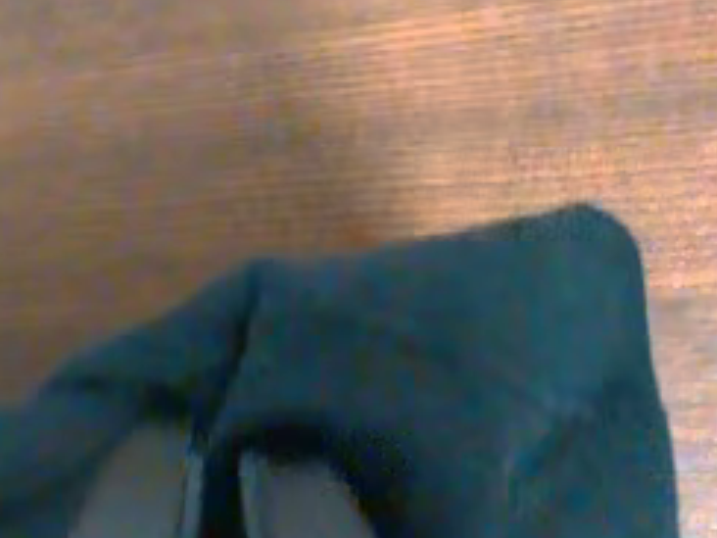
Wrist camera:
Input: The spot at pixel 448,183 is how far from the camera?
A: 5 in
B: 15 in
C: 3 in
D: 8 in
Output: D: 8 in
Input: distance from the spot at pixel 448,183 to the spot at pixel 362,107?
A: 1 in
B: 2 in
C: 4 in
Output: A: 1 in
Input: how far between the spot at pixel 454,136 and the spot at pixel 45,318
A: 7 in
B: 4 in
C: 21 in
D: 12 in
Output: B: 4 in
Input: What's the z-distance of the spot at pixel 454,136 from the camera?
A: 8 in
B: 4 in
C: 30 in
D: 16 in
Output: A: 8 in
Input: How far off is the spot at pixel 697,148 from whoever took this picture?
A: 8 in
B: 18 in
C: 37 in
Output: A: 8 in
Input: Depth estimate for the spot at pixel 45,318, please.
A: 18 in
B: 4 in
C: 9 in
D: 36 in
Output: C: 9 in
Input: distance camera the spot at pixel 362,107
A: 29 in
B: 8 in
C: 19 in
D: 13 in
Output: B: 8 in
